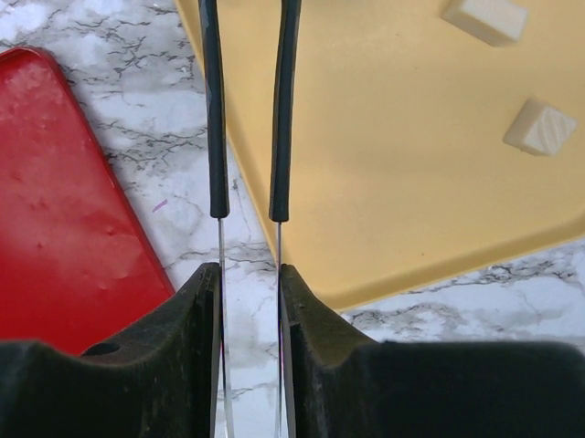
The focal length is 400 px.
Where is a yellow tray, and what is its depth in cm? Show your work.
Location: (423, 203)
Edge pixels: (455, 27), (455, 275)
Apparent span = 275 − 27 = 248 px
Real span ≈ 15.3 cm
Distance from the camera = focal length × real span ÷ apparent span = 400 × 15.3 ÷ 248 = 24.7 cm
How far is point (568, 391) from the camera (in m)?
0.031
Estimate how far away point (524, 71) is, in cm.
22.6
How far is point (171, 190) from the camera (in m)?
0.250
